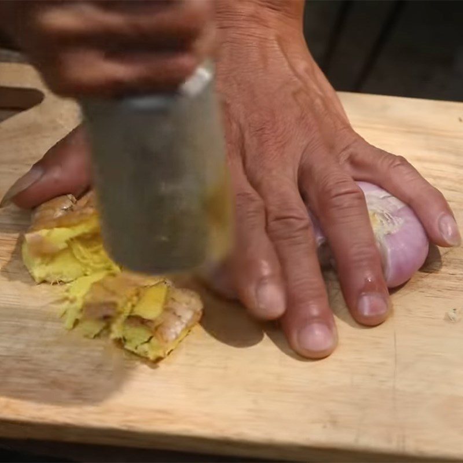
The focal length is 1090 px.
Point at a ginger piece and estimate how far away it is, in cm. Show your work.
Pixel: (104, 282)
Edge pixels: (33, 220), (177, 343)
Span in pixels = sqrt((177 - 33)^2 + (343 - 220)^2) = 189 px
Physical span: about 8.2 cm
Depth = focal length * physical span / span in pixels = 1090 * 8.2 / 189 = 47.3 cm
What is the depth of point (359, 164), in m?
0.515
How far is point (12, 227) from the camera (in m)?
0.518
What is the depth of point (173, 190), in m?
0.360
